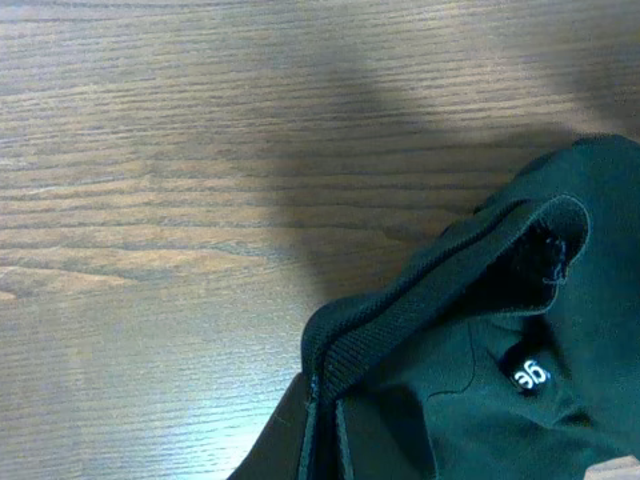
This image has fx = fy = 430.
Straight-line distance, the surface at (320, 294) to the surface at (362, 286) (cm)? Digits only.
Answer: 2.7
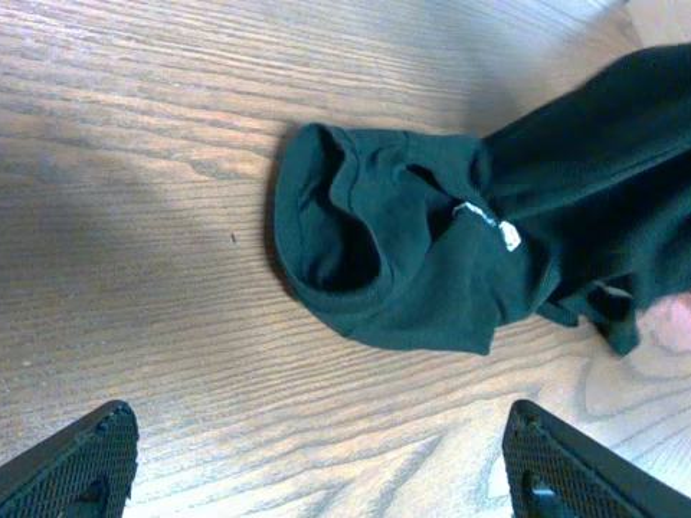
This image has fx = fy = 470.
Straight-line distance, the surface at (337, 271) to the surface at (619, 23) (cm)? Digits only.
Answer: 80.7
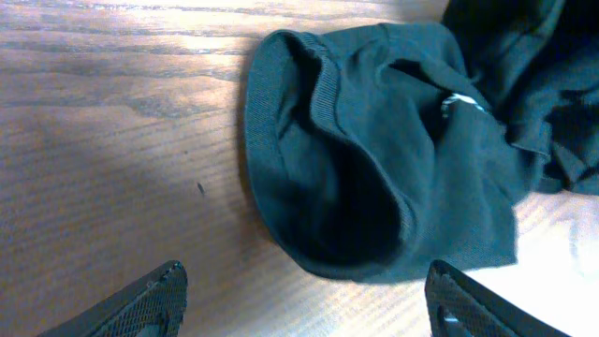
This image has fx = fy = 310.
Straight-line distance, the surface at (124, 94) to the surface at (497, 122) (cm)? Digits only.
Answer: 23.2
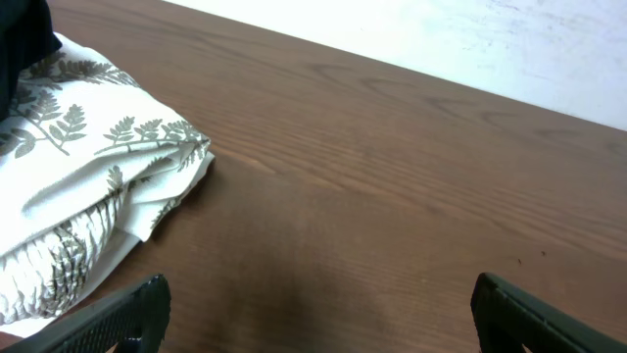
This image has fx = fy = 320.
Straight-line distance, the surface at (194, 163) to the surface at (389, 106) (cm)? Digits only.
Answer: 33.7
